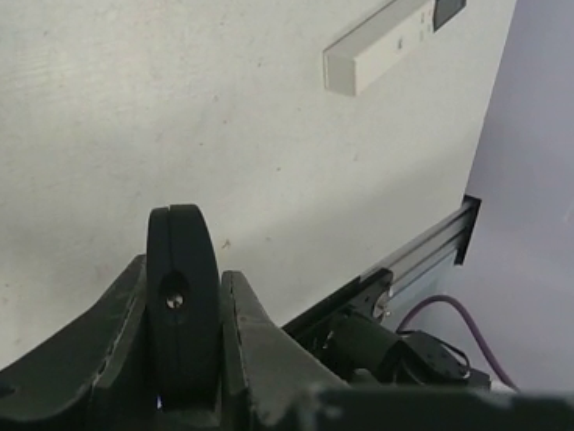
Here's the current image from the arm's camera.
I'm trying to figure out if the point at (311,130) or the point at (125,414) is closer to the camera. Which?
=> the point at (125,414)
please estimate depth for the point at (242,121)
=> 359 mm
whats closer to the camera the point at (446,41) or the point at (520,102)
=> the point at (446,41)
